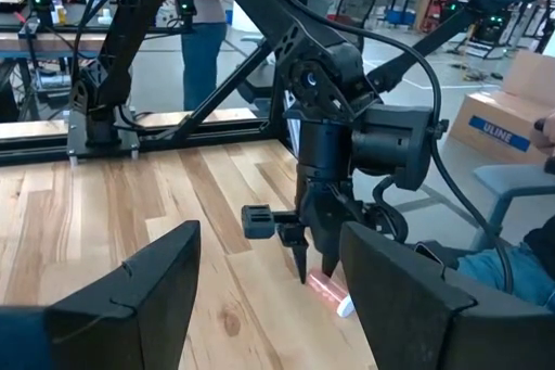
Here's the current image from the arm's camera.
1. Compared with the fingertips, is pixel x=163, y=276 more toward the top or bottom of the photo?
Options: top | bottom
bottom
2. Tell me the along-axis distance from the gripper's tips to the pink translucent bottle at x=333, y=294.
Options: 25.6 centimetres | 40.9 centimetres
25.6 centimetres
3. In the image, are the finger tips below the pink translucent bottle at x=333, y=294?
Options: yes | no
no
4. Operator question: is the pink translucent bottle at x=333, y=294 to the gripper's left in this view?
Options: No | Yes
No
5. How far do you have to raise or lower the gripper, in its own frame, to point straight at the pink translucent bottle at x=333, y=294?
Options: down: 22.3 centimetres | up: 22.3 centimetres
down: 22.3 centimetres
